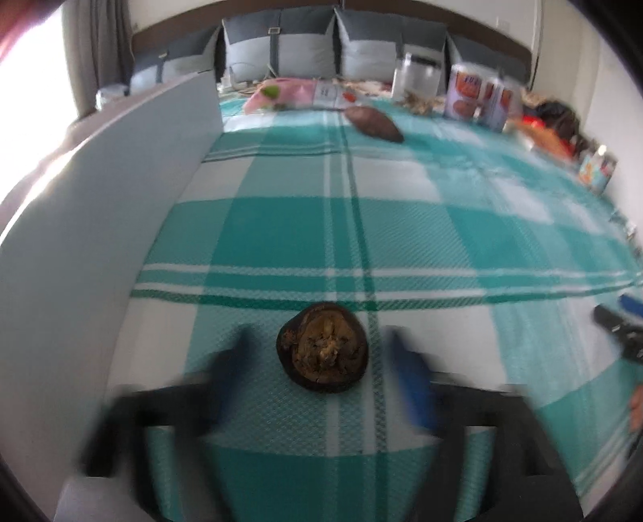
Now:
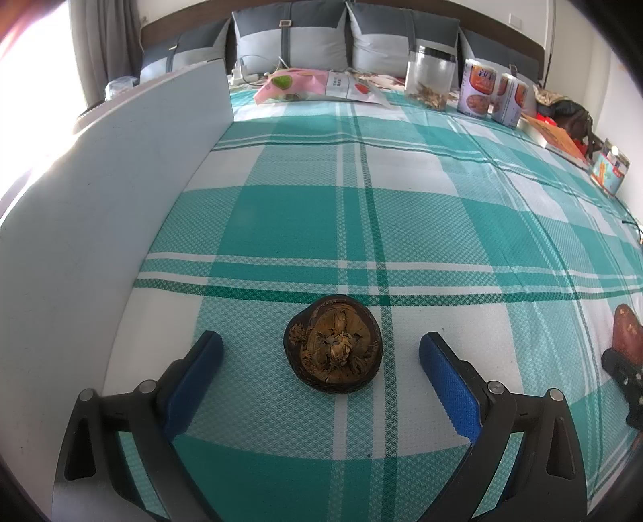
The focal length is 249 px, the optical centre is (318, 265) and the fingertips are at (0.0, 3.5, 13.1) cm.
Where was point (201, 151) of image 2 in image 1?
[193, 163]
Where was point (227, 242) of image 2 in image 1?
[220, 253]
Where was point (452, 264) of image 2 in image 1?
[436, 269]
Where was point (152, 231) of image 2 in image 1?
[147, 243]
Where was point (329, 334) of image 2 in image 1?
[318, 338]
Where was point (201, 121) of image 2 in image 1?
[192, 133]
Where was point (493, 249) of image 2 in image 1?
[477, 253]
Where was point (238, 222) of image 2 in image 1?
[230, 233]
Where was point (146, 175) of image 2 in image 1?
[140, 188]
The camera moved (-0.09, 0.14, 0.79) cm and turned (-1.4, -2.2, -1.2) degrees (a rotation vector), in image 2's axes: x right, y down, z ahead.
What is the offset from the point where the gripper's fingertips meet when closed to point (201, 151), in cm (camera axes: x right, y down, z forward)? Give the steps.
In image 1: (193, 163)
Lens distortion: too large to triangulate
Estimated depth ≈ 22.0 cm
Right of the camera ≈ -12.2 cm
Down from the camera ≈ -12.0 cm
Offset = (right, down, depth) - fingertips = (-12.2, -12.0, 22.0) - (0.0, 3.5, 13.1) = (-12.2, -15.5, 8.9) cm
Between the fingers? no
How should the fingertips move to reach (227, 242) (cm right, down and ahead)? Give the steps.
In image 1: (220, 253)
Lens distortion: small
With the camera's turn undone = (220, 253) rotated by (1.4, 2.2, 1.2) degrees = (231, 245)
Parallax in x = 231 - 227 = 4 px, too small to triangulate
Estimated depth ≈ 15.4 cm
Right of the camera ≈ -5.9 cm
Down from the camera ≈ -1.5 cm
Offset = (right, down, depth) - fingertips = (-5.9, -1.5, 15.4) - (0.0, 3.5, 13.1) = (-5.9, -5.0, 2.3) cm
Between the fingers? no
